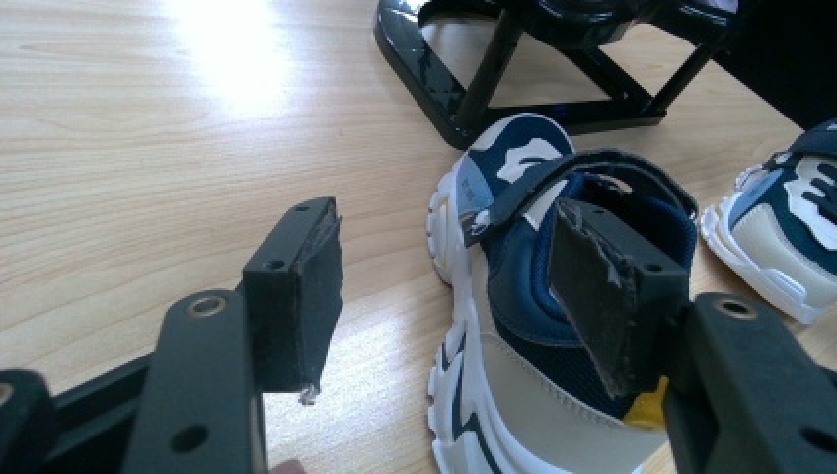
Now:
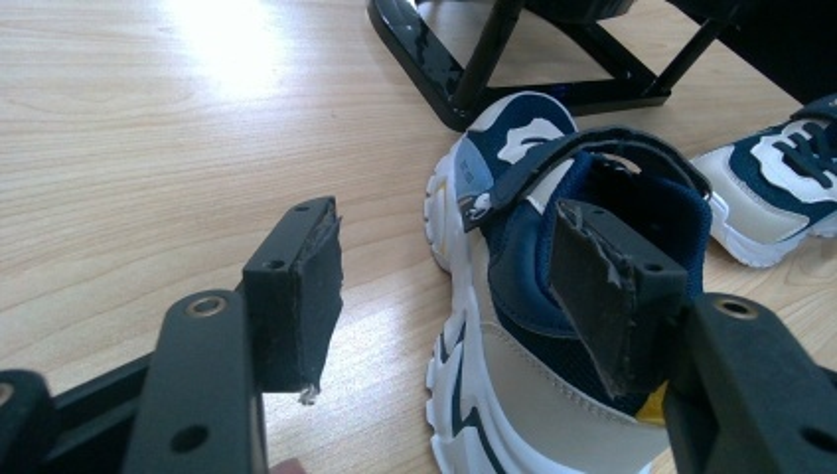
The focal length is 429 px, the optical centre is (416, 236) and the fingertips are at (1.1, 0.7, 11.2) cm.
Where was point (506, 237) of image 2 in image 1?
[504, 252]
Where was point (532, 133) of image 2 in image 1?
[530, 153]
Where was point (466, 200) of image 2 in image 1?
[467, 216]
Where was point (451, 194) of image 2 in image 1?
[452, 210]
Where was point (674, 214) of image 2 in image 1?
[663, 231]
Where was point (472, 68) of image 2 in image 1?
[474, 89]
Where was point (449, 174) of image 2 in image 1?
[451, 191]
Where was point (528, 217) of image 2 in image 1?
[525, 234]
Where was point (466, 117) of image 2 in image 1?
[468, 136]
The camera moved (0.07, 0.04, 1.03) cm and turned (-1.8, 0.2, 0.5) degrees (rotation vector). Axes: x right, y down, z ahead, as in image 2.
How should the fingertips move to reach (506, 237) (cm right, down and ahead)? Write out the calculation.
In image 1: (504, 252)
Lens distortion: small
Without the rotation = (504, 252) rotated by (1.8, -0.2, -0.5) degrees = (502, 238)
Disparity in x = 502 − 506 = -4 px, too small to triangulate
Depth ≈ 14.6 cm
Right of the camera = (x − centre x) × depth / focal length = (506 − 416) × 14.6 / 429 = 3.1 cm
Down from the camera = (y − centre y) × depth / focal length = (237 − 236) × 14.6 / 429 = 0.0 cm
Offset = (right, down, depth) − fingertips = (3.1, 0.0, 14.6) − (1.1, 0.7, 11.2) = (2.0, -0.7, 3.4) cm
Between the fingers? no
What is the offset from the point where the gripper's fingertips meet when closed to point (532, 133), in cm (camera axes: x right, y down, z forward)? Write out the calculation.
In image 1: (530, 153)
Lens distortion: small
Without the rotation = (530, 153) rotated by (1.8, -0.2, -0.5) degrees = (528, 138)
Disparity in y = 138 − 133 = 5 px, too small to triangulate
Depth ≈ 22.1 cm
Right of the camera = (x − centre x) × depth / focal length = (532 − 416) × 22.1 / 429 = 6.0 cm
Down from the camera = (y − centre y) × depth / focal length = (133 − 236) × 22.1 / 429 = -5.3 cm
Offset = (right, down, depth) − fingertips = (6.0, -5.3, 22.1) − (1.1, 0.7, 11.2) = (4.9, -6.0, 10.9) cm
Between the fingers? no
